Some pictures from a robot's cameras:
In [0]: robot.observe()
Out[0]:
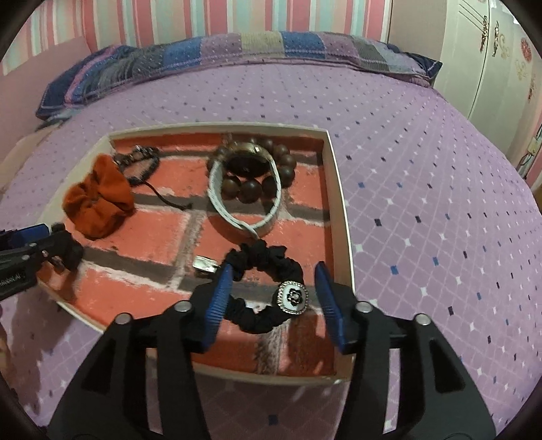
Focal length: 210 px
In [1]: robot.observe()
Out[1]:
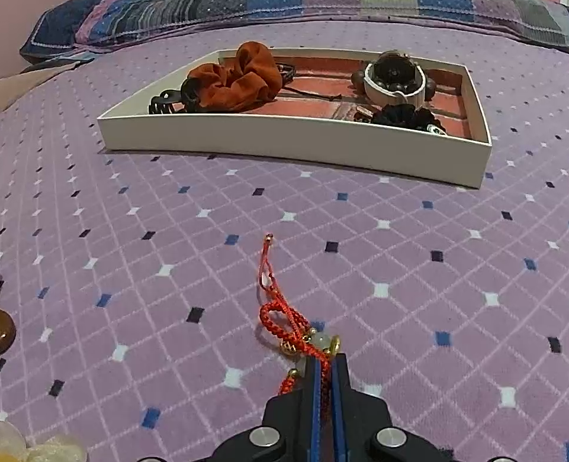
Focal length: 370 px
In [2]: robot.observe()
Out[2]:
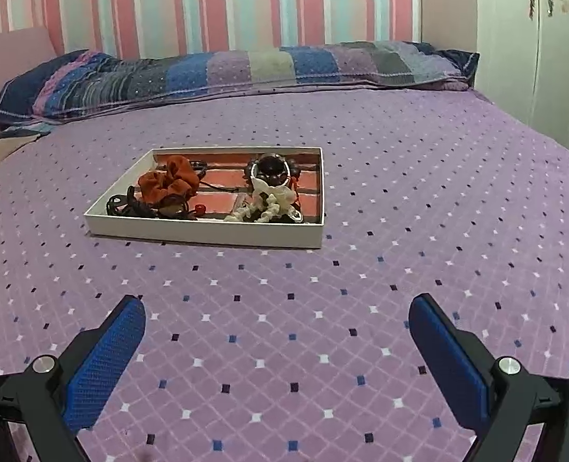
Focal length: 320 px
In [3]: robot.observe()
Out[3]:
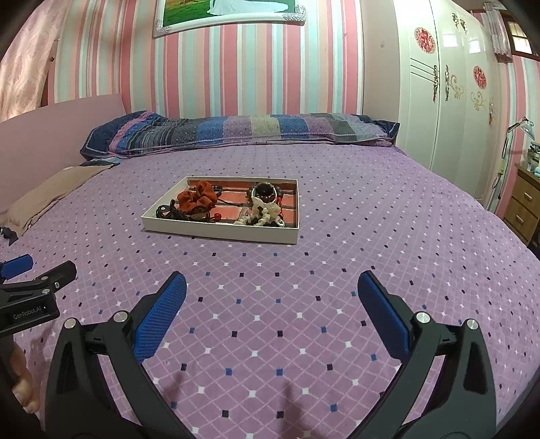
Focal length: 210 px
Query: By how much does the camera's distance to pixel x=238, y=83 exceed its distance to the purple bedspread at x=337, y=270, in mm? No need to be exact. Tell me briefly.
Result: Just about 1197 millimetres.
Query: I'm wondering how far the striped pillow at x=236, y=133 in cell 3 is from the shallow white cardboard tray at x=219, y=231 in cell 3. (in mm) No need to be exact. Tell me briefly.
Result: approx 895 millimetres
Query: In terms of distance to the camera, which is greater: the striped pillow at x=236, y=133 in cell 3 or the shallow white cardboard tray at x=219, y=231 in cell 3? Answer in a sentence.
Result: That would be the striped pillow.
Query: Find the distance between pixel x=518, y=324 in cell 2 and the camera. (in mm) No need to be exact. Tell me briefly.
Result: Roughly 249 millimetres from the viewpoint.
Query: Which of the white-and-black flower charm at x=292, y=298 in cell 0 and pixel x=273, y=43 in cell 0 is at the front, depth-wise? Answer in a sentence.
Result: The white-and-black flower charm at x=292, y=298 in cell 0 is closest.
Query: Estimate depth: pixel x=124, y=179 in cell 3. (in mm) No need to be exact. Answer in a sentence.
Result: It's 718 millimetres away.
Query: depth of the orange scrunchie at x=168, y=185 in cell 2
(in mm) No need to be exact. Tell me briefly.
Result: Maybe 492 millimetres.
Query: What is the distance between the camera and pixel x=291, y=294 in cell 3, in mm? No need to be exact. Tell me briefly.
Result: About 271 millimetres.
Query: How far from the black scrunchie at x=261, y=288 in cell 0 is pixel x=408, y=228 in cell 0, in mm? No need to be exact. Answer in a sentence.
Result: It's about 152 millimetres.
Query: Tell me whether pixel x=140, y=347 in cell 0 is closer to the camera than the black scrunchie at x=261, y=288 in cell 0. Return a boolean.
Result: true
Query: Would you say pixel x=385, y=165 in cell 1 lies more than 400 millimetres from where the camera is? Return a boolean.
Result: false
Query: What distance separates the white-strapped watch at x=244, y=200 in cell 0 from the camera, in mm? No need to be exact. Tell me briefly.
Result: About 190 millimetres from the camera.
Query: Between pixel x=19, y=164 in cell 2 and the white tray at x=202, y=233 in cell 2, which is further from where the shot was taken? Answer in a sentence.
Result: Pixel x=19, y=164 in cell 2 is more distant.
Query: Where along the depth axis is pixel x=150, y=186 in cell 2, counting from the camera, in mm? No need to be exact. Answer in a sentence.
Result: Pixel x=150, y=186 in cell 2 sits about 465 millimetres away.
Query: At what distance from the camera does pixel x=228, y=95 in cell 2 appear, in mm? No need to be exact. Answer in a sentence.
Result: It's about 1079 millimetres away.
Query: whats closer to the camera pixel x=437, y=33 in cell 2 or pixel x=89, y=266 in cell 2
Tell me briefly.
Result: pixel x=89, y=266 in cell 2
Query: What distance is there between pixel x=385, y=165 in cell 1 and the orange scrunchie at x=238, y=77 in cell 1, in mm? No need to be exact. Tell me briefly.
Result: Somewhere around 206 millimetres.
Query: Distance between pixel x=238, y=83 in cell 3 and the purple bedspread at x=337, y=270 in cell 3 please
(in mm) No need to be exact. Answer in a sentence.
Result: My estimate is 1741 millimetres.
